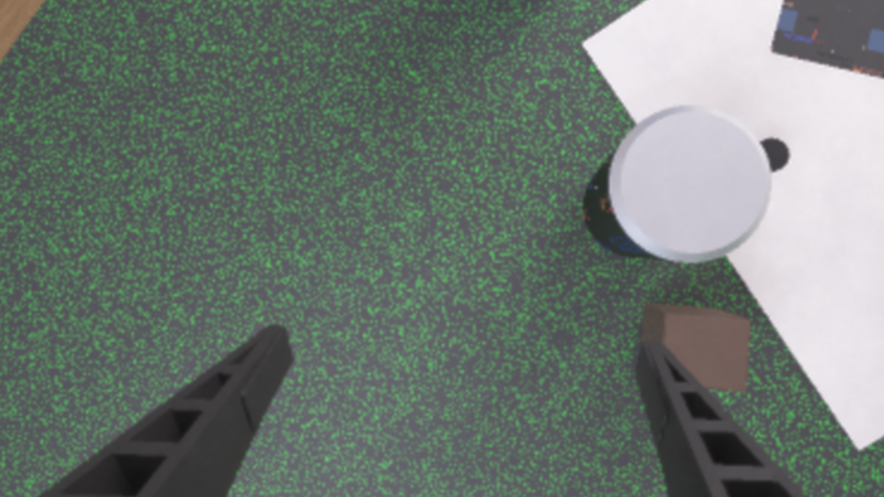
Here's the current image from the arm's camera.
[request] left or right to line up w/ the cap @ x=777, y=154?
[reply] Right, I think.
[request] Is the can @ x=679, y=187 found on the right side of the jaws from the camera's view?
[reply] yes
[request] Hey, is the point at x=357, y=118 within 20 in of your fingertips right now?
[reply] yes
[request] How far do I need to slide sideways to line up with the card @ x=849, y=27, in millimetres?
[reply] Approximately 229 mm to the right.
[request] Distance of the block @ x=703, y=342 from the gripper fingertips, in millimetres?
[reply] That's about 175 mm.
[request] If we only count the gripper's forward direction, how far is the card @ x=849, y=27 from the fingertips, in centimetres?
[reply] That'd be 23.7 cm.
